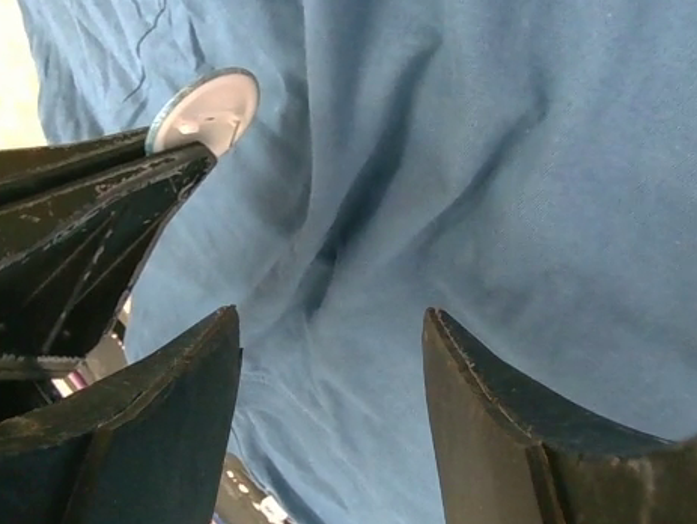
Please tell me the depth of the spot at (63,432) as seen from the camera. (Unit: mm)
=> 74 mm, roughly.
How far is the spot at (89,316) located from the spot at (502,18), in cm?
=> Approximately 15.1 cm.
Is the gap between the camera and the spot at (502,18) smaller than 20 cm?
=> Yep.
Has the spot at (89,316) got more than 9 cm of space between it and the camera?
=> Yep.
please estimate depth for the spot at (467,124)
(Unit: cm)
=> Around 16.3 cm.
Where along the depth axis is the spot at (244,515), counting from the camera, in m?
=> Its depth is about 0.372 m.
